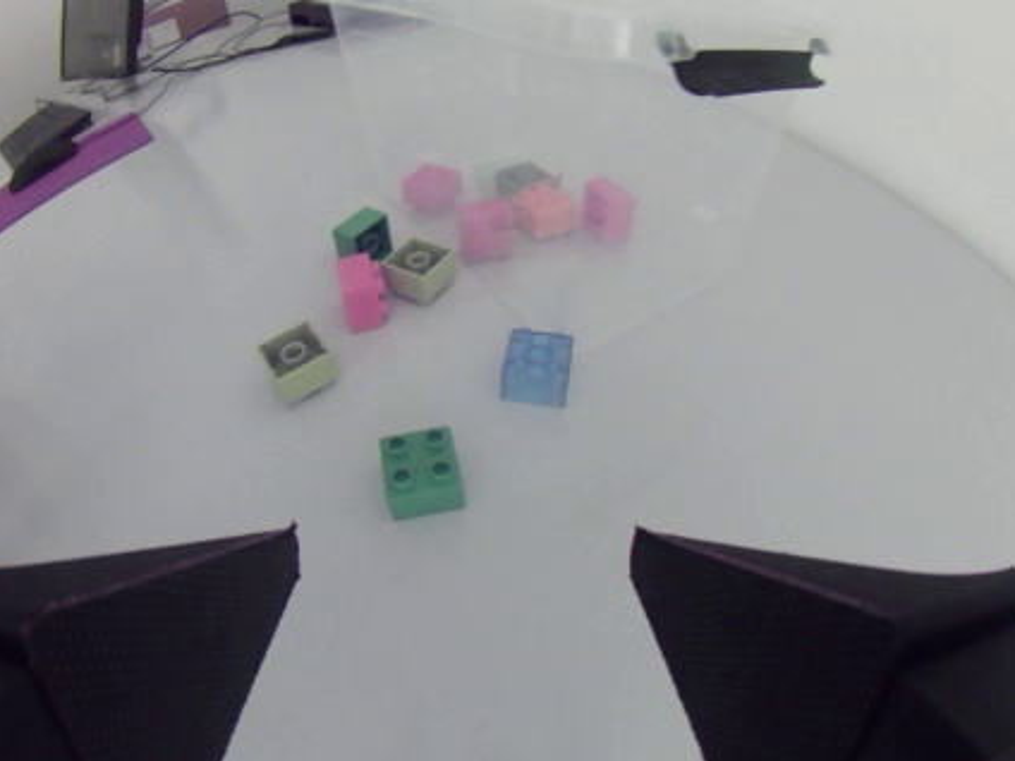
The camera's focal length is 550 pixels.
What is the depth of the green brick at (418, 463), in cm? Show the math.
True size: about 3.4 cm
Edge pixels: (413, 434), (429, 514)
Size in pixels = sqrt((429 - 413)^2 + (514 - 434)^2) = 82 px
Distance = focal length * true size / size in pixels = 550 * 3.4 / 82 = 22.8 cm
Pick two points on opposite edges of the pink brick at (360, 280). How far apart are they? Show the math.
True size: about 4.2 cm
Edge pixels: (355, 254), (371, 327)
Size in pixels = sqrt((371 - 355)^2 + (327 - 254)^2) = 75 px
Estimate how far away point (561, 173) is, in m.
0.199
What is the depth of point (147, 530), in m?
0.226
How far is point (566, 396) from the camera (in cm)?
26.7
